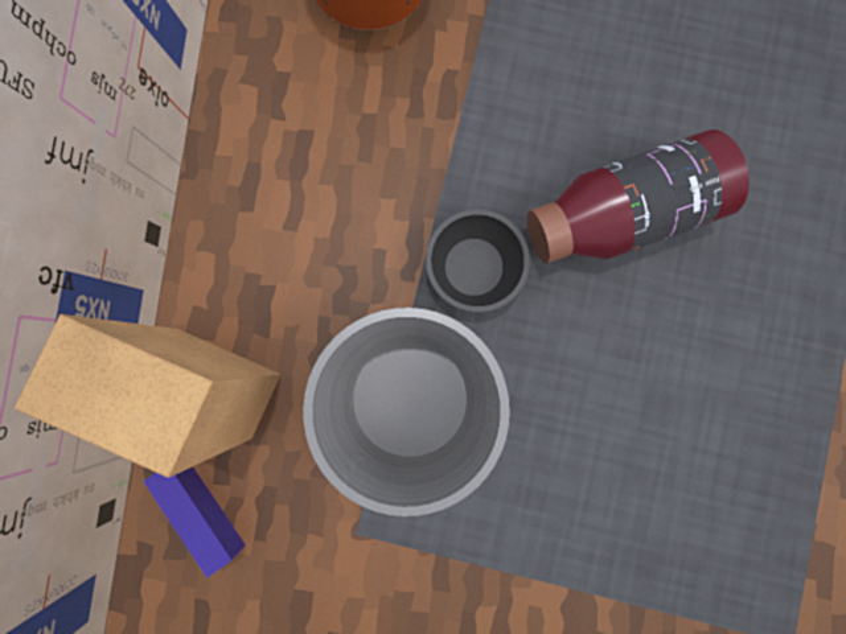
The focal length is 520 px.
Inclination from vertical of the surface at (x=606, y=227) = 52°
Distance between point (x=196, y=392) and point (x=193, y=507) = 10.6 cm
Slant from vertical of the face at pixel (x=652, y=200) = 78°
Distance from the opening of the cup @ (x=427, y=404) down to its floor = 6.7 cm
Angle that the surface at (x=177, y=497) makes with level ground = 1°
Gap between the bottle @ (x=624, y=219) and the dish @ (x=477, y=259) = 0.7 cm
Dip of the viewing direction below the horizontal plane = 85°
